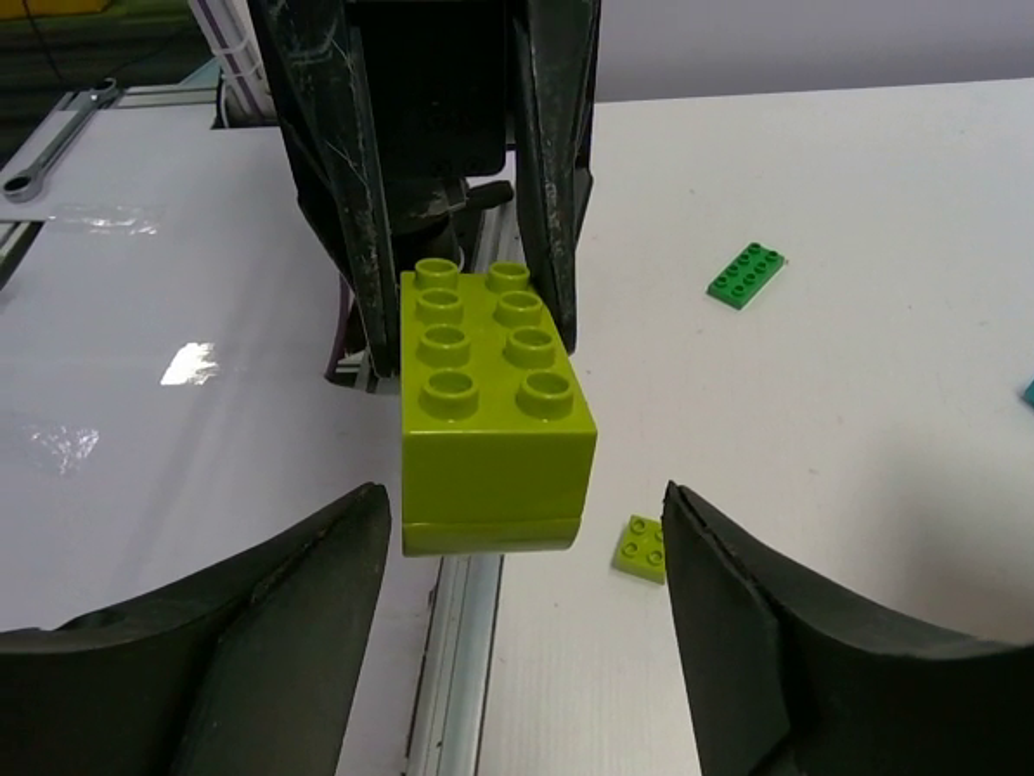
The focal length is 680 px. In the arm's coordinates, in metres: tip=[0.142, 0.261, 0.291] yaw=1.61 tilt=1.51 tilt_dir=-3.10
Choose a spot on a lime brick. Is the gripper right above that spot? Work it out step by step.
Lime brick: pixel (497, 442)
Where the gripper would land: (526, 501)
Gap right in the picture ≈ 0.000 m
Gap up in the picture ≈ -0.013 m (as if seen from straight overhead; perspective puts the point's pixel above the landing spot)
Picture right, in the arm's axes = (cos(yaw), sin(yaw)) = (cos(1.61), sin(1.61)) = (-0.039, 0.999)
Picture up, in the arm's axes = (-sin(yaw), cos(yaw)) = (-0.999, -0.039)
Move = gap right × picture right + gap up × picture up = 0.000 × (-0.039, 0.999) + (-0.013) × (-0.999, -0.039) = (0.013, 0.001) m
New position = tip + move = (0.142, 0.261) + (0.013, 0.001) = (0.155, 0.262) m
Length of the move = √(0.013² + 0.001²) = 0.013 m
Lined up (within 0.02 m)? 0.013 < 0.02, so yes
